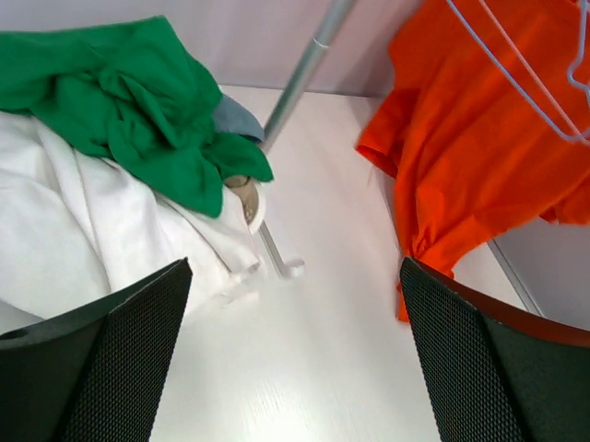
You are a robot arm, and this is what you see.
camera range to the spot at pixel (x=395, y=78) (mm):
755
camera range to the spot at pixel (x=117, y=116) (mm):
357
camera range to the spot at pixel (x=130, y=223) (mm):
315
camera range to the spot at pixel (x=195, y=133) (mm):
429
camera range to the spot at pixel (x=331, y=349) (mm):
489
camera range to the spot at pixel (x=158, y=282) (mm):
117
